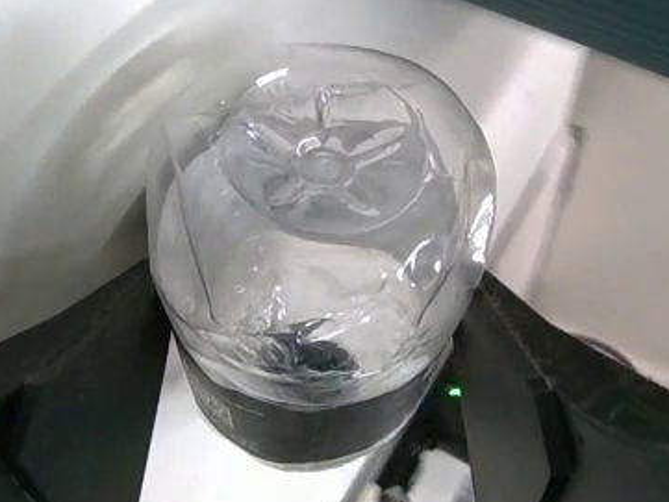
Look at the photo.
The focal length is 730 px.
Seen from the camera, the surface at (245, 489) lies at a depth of 27.3 cm.
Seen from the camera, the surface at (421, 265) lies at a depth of 12.1 cm.
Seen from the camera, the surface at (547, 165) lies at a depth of 61.3 cm.
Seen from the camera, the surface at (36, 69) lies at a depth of 11.2 cm.
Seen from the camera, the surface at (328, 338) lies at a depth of 11.6 cm.
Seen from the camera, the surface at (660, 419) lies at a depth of 7.2 cm.
